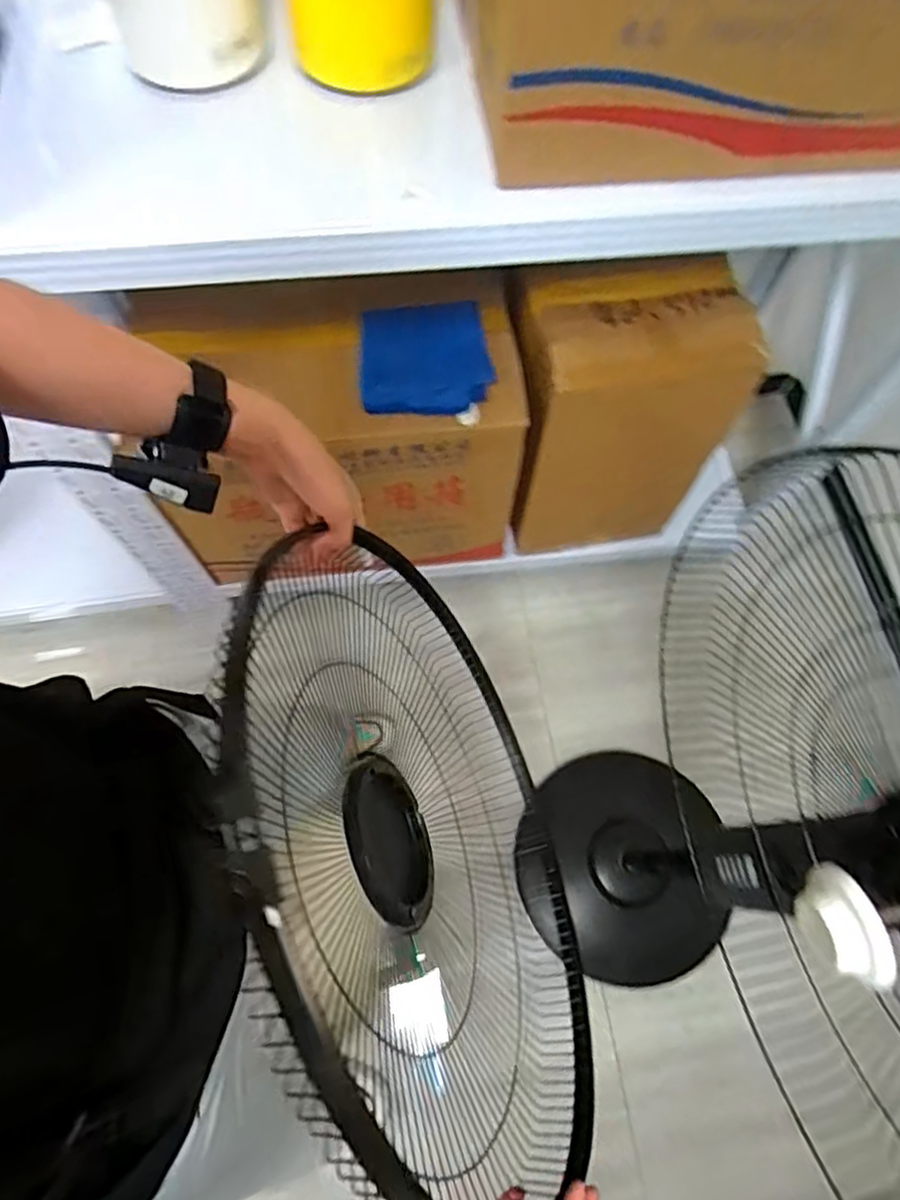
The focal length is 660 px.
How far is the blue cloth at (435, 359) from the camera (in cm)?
96.8
